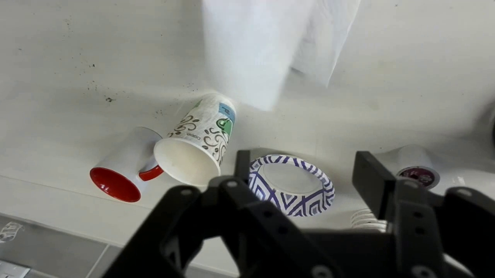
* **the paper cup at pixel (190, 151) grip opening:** 73 millimetres
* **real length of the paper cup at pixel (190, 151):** 126 millimetres
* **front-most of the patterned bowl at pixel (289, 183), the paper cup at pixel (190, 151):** the paper cup
